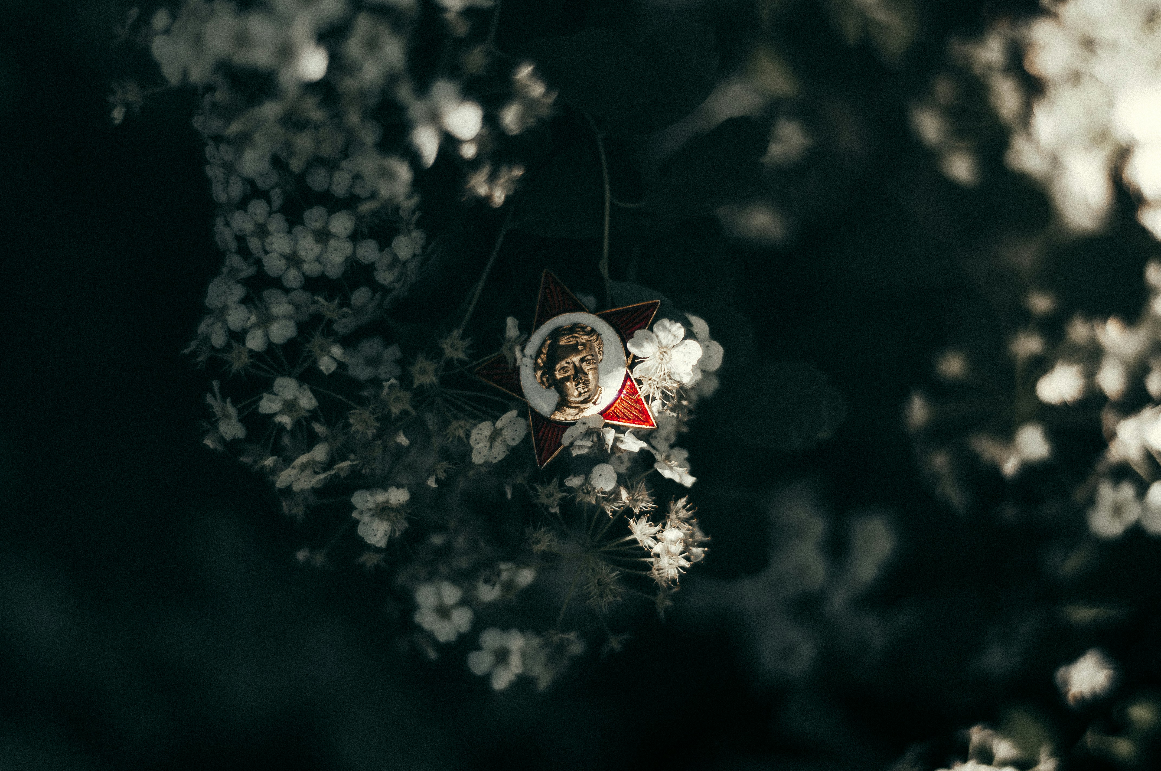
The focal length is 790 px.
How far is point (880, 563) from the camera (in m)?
0.132
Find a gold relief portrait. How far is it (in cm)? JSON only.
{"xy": [571, 369], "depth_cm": 9.0}
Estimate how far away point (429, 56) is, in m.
0.088
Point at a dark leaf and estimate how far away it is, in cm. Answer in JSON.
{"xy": [778, 405], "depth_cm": 10.6}
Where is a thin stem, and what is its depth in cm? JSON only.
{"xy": [607, 213], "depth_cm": 9.8}
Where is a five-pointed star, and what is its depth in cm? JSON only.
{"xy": [626, 394], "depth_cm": 9.2}
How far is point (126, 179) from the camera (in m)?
0.111
